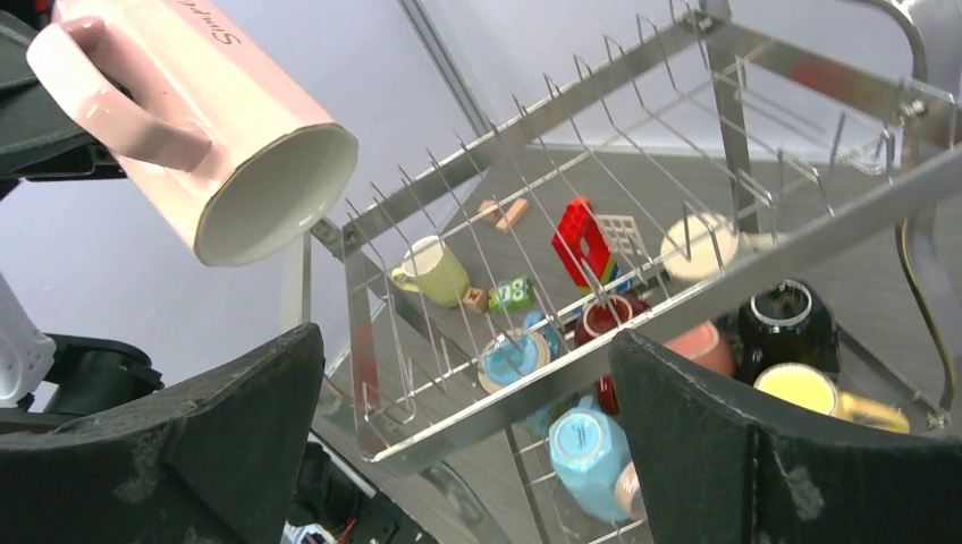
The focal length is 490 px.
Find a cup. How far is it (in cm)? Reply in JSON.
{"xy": [235, 153], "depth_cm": 16.6}
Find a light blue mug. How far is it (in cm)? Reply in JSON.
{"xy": [585, 435], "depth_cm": 44.4}
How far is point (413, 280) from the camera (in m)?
0.81
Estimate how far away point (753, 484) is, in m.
0.07
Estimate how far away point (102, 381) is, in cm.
45.2
